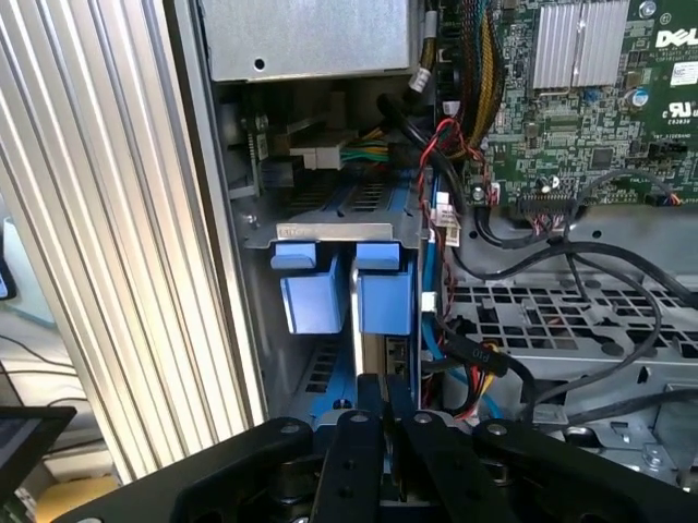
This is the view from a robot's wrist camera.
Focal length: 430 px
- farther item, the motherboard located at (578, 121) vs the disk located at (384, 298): motherboard
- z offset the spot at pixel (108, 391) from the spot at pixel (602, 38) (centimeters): 23.1
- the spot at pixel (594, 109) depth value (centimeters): 25.2
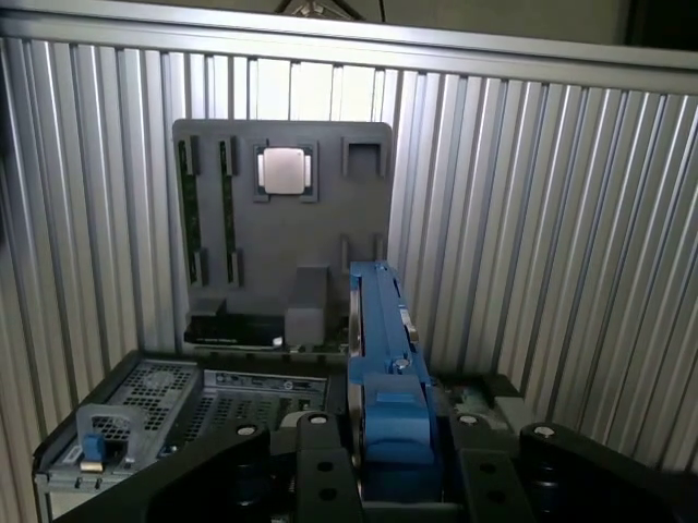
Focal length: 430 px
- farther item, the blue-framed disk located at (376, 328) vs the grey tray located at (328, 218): grey tray
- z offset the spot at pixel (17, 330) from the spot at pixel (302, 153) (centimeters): 6.5
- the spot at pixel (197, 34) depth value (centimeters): 38.2
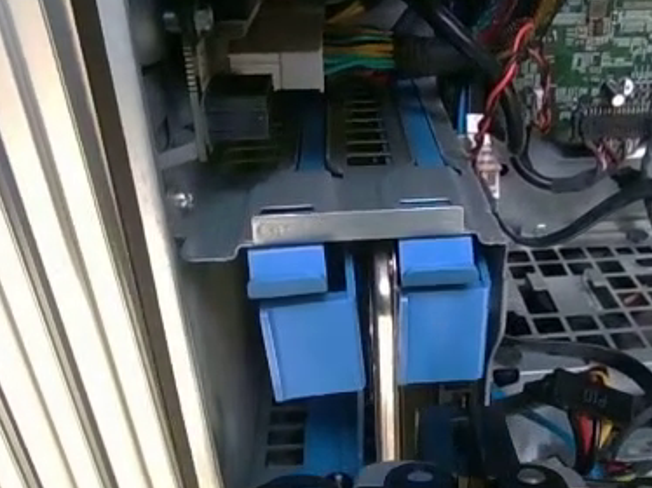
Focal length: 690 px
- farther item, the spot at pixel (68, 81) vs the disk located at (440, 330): spot at pixel (68, 81)
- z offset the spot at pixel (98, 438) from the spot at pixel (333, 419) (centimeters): 14.7
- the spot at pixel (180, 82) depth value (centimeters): 14.8
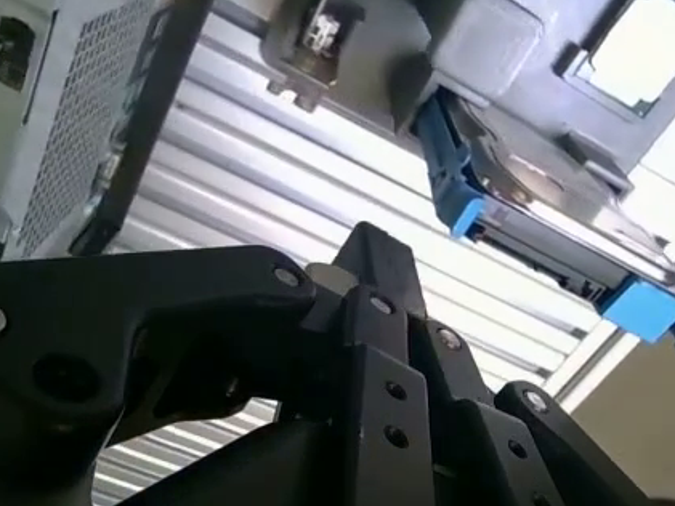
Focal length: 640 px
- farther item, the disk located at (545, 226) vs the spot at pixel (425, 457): disk located at (545, 226)
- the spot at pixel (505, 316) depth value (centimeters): 42.8
